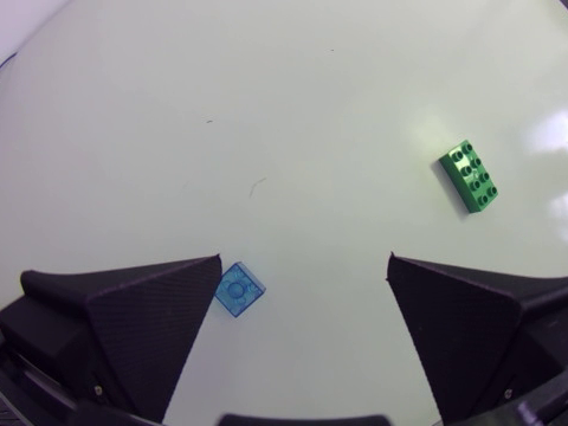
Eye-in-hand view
The distance from the camera to the white worktop at (290, 107) is 23.2 cm.
Comparing how far the surface at (263, 175) and the surface at (170, 337) are from the camera, the nearer is the surface at (170, 337).
From where the picture was taken, the surface at (366, 51) is about 23.7 cm away.
The camera is separated from the surface at (475, 349) by 5.0 cm.
Straight-line distance, the white worktop at (290, 107) to the surface at (382, 335): 22.2 cm.
